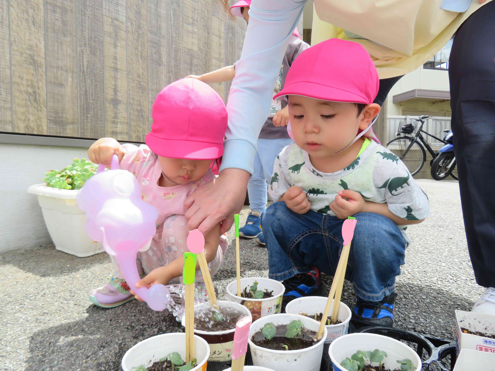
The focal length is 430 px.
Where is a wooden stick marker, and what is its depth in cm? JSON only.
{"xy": [339, 275], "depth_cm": 62.3}
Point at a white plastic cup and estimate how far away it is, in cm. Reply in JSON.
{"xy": [320, 308], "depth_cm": 73.8}
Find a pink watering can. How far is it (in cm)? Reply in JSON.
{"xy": [122, 224], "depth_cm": 69.7}
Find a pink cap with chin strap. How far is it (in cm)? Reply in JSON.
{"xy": [334, 77], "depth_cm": 74.0}
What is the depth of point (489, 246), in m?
0.703
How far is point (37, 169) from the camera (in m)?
1.283
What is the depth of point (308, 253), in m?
0.903
